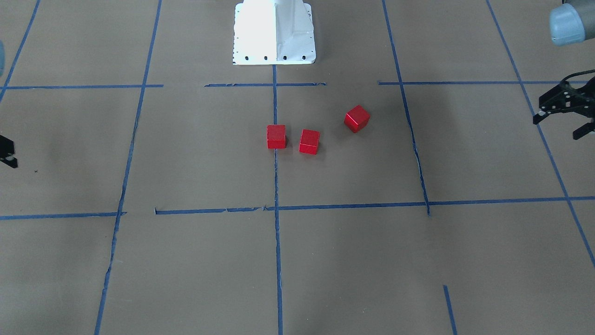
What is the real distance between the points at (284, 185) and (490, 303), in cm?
57.2
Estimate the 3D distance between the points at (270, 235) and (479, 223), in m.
0.547
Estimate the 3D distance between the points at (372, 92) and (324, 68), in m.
0.172
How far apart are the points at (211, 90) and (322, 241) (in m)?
0.557
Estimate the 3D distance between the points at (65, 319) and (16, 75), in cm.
74.2
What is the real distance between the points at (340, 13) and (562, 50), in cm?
78.5
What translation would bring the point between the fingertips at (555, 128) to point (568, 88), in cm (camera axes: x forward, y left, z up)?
-9.2, 4.8, 6.2
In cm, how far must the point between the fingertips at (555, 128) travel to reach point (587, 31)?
19.8
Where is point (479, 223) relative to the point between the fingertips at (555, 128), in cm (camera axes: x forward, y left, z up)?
14.8, 8.2, -23.1
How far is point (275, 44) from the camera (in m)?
0.997
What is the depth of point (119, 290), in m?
0.741
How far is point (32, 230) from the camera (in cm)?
78.3
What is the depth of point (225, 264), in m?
0.773
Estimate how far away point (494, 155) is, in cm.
92.7
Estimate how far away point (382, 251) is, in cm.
80.0
